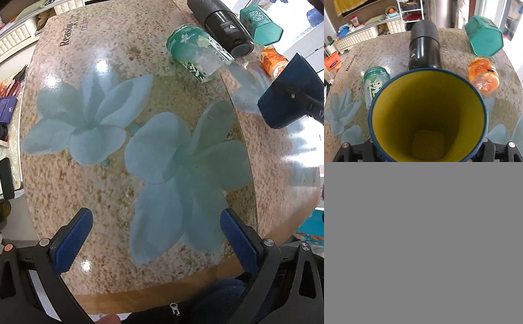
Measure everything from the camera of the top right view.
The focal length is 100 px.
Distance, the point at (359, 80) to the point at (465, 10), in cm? 139.8 cm
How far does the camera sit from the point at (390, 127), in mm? 80 mm
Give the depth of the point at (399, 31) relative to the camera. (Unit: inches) 64.0 in
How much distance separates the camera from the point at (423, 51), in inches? 7.9 in
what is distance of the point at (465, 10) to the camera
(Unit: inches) 40.9 in
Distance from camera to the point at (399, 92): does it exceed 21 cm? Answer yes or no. No
